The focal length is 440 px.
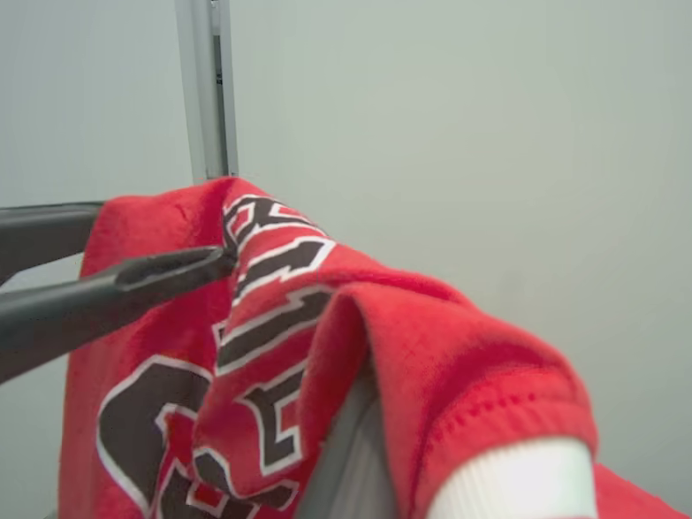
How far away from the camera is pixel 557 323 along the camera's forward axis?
1.963ft

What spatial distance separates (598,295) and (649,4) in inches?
14.10

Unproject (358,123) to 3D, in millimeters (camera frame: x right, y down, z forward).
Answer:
(21, -212, 685)

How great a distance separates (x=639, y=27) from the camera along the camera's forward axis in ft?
1.513

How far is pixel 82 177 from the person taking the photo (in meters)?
0.593

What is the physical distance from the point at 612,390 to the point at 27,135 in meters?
0.820

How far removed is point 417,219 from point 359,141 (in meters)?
0.156

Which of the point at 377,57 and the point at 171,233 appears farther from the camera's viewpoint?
the point at 377,57

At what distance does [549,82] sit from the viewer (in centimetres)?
52.7

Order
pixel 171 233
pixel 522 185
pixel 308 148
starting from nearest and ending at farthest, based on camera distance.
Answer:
pixel 171 233, pixel 522 185, pixel 308 148

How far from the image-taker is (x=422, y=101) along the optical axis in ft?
2.036

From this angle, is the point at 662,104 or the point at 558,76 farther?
the point at 558,76

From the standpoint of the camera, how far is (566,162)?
21.22 inches

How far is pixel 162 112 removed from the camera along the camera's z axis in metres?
0.666

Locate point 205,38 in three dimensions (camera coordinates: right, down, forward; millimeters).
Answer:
(-218, -347, 714)

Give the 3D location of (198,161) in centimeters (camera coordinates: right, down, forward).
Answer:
(-23.7, -15.8, 73.9)

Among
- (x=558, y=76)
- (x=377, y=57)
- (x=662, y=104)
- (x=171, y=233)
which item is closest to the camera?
(x=171, y=233)

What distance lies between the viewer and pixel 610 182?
518 millimetres

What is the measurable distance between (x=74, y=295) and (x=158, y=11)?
0.644 metres

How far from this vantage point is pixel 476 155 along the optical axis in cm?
60.1

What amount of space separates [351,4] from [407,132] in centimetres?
19.9

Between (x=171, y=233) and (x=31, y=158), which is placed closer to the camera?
(x=171, y=233)
